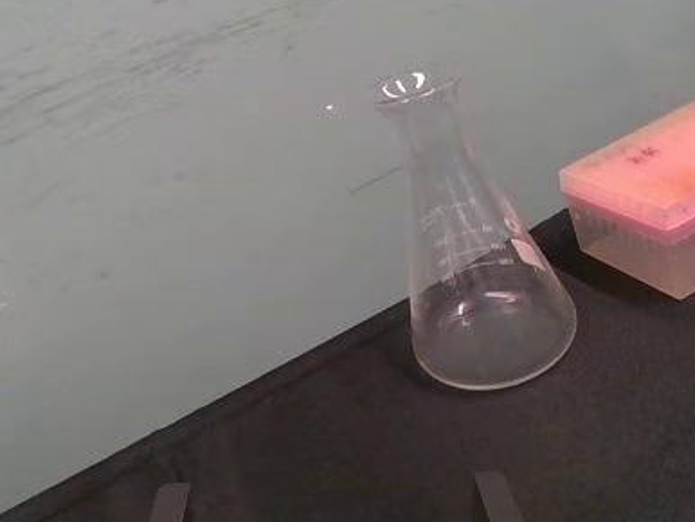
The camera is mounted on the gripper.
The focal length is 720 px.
Check: pixel (128, 215) nearer than 100 cm to camera? (Y/N)
Answer: Y
Give the 3D distance separating pixel (488, 314) and pixel (512, 224). I need it in cm.
Answer: Around 4.3 cm.
nearer the camera? pixel (640, 348) or pixel (224, 182)
Answer: Pretty sure it's pixel (640, 348).
